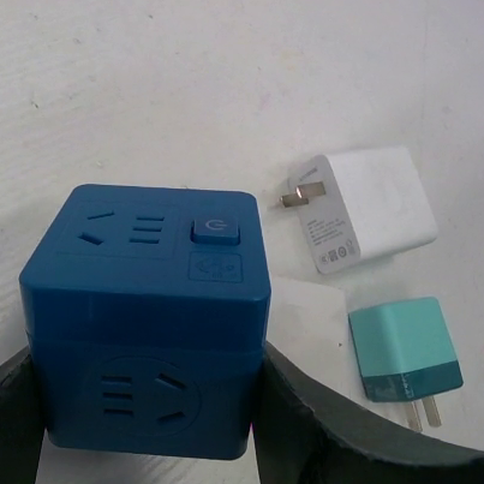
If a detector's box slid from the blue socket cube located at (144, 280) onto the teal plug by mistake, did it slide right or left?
right
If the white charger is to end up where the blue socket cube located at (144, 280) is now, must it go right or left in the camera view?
left
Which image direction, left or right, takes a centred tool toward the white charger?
right
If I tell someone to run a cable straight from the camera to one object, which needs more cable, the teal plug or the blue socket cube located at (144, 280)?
the teal plug
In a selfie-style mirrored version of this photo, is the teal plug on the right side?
no
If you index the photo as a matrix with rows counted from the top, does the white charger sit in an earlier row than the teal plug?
yes
